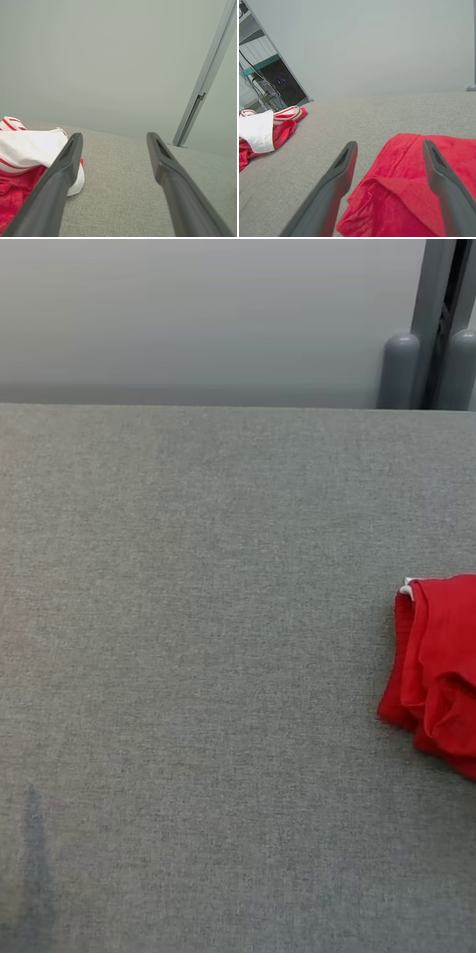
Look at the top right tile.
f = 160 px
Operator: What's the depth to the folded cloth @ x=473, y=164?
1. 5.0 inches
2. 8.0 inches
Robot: 1
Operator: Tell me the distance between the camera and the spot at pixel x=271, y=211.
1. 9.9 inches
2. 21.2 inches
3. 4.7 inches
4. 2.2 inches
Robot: 1
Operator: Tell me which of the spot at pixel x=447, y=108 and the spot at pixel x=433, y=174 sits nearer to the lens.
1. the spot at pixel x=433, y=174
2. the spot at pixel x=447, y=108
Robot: 1
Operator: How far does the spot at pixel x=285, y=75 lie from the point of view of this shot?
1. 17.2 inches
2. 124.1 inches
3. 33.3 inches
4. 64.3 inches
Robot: 4
